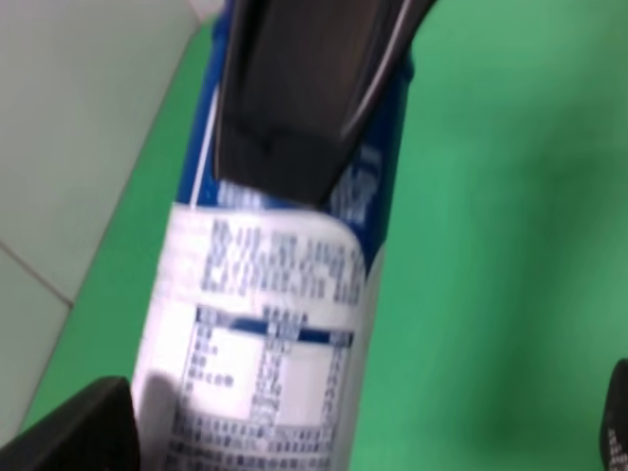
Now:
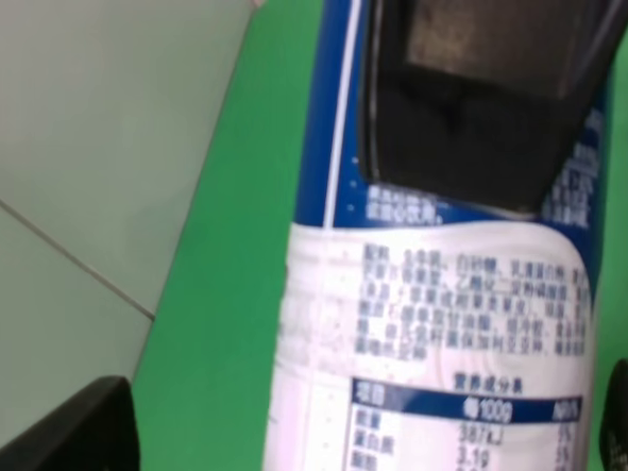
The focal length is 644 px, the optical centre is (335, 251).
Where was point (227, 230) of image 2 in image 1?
[153, 227]
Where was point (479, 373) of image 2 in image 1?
[280, 308]
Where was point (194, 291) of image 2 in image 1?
[115, 282]
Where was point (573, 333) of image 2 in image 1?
[348, 289]
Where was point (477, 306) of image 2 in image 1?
[282, 265]
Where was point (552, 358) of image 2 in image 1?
[330, 303]
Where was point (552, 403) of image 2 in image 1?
[328, 332]
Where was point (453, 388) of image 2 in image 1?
[261, 316]
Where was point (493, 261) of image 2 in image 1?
[295, 237]
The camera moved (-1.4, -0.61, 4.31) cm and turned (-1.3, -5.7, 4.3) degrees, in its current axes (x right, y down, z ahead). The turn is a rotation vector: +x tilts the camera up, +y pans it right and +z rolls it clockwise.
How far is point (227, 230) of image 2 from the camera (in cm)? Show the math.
In image 1: (153, 227)
Lens distortion: small
Corrected for the turn = (153, 227) rotated by (1.3, 5.7, -4.3) degrees = (219, 224)
Disparity in x = 219 − 227 = -8 px, too small to triangulate
Estimated depth ≈ 49.9 cm
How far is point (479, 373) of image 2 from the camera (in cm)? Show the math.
In image 1: (280, 308)
Lens distortion: small
Corrected for the turn = (280, 308) rotated by (1.3, 5.7, -4.3) degrees = (348, 295)
Disparity in x = 348 − 479 = -131 px
Pixels from centre = 348 − 335 = 13 px
Depth = (focal length × move right − pixels from centre × move ahead) ÷ disparity = (644 × (-1.4) − 13 × 4.31) ÷ (-131) = (-901.6 − 56.03) ÷ (-131) = -957.63 ÷ (-131) = 7.3 cm
